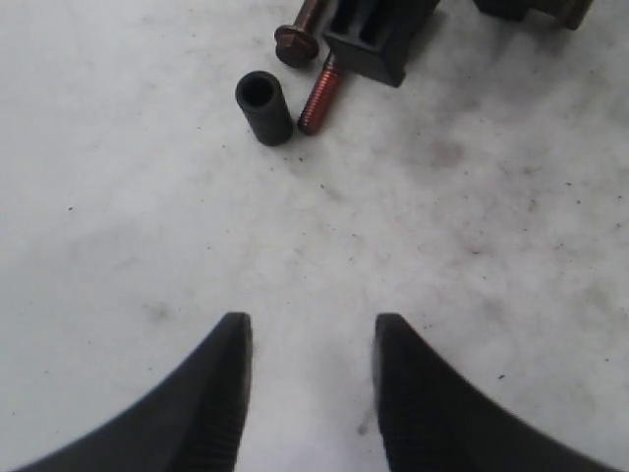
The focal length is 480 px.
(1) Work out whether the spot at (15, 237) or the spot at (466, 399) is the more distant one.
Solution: the spot at (15, 237)
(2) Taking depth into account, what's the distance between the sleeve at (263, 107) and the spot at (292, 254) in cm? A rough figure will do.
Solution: 6 cm
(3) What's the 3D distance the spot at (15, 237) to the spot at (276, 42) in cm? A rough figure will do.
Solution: 15 cm
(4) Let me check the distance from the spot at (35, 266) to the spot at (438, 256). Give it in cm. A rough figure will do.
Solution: 17 cm
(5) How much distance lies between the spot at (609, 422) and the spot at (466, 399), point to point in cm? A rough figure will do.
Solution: 13 cm
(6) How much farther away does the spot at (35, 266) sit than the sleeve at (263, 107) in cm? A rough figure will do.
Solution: 3 cm
